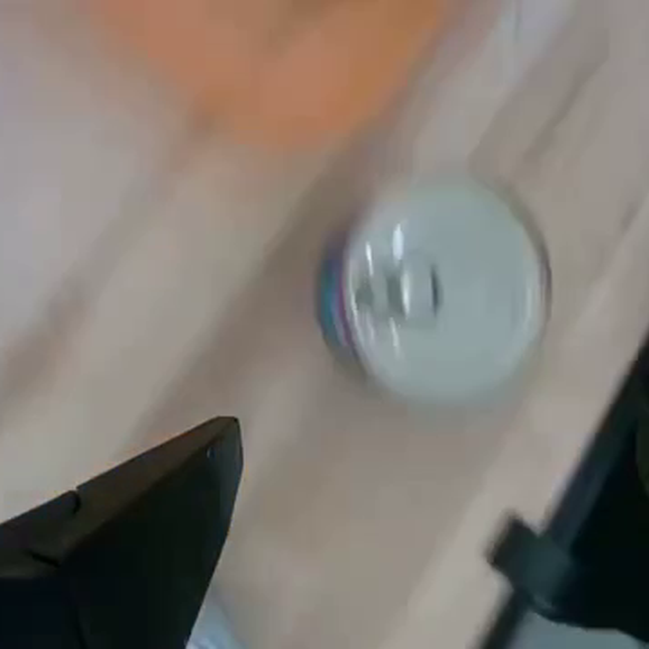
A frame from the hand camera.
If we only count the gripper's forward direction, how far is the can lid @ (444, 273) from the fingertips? About 8.6 cm
